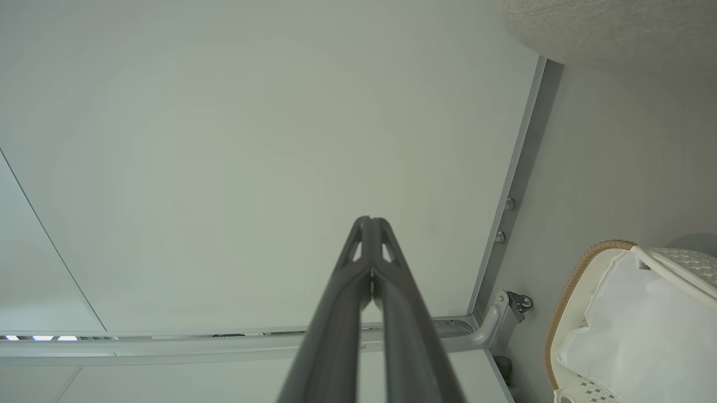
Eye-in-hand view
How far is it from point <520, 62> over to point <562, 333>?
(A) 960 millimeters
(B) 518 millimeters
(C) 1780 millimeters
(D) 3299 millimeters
(B)
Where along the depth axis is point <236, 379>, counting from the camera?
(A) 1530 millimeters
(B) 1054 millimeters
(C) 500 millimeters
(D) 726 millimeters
(D)
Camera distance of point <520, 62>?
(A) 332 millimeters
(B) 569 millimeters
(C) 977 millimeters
(B)
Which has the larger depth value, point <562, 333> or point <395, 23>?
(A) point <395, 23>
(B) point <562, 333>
(A)
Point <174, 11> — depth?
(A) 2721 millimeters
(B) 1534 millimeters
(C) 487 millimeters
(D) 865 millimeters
(C)
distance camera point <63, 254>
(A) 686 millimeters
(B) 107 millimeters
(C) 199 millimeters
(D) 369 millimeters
(A)
